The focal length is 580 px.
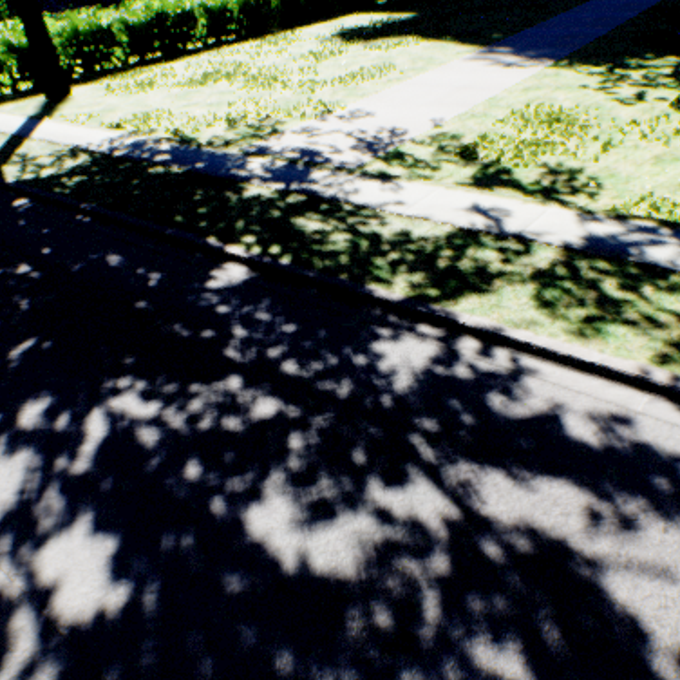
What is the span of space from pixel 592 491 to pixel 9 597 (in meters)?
4.20

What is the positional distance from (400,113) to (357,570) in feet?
39.2

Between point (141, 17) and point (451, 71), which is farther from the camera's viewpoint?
point (141, 17)

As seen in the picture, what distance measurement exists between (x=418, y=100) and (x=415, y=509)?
41.0ft

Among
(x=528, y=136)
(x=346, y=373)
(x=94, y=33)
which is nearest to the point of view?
(x=346, y=373)

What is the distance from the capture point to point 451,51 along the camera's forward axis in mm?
19513

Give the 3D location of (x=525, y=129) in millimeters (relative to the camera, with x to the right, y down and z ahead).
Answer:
(3672, -4144, 11727)

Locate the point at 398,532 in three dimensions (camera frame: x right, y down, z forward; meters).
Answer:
(0.42, 1.38, 4.06)

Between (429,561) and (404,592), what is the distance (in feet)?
0.96

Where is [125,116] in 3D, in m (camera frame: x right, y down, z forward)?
(-5.73, -5.92, 15.79)

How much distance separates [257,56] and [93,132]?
9.65 metres

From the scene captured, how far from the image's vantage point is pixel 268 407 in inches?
210

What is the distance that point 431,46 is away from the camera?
67.9 feet

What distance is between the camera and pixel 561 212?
26.6 feet

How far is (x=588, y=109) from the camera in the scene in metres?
12.5

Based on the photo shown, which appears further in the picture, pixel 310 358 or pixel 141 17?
pixel 141 17

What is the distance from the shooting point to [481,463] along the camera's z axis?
14.9ft

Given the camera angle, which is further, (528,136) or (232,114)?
(232,114)

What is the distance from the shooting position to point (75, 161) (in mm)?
12251

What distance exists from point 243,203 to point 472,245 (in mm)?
3906

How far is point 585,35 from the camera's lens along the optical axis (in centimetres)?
1978

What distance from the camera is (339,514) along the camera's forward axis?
4239 millimetres

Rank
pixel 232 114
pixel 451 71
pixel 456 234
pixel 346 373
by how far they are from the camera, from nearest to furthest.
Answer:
pixel 346 373, pixel 456 234, pixel 232 114, pixel 451 71
